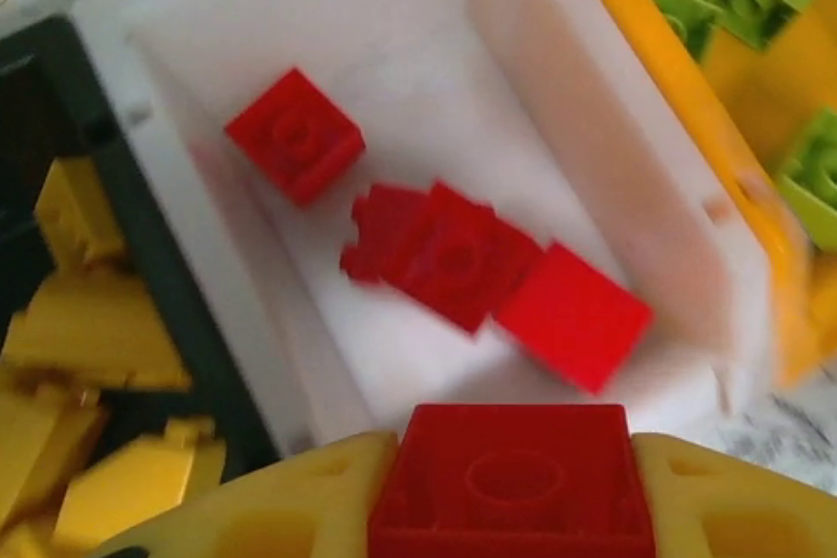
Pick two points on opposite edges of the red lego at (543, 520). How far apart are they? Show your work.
Real span ≈ 2.8 cm
Opposite edges: (368, 520), (651, 520)
Span in pixels = 651 - 368 = 283 px
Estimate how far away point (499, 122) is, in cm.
24.8
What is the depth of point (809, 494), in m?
0.072
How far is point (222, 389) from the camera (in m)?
0.150
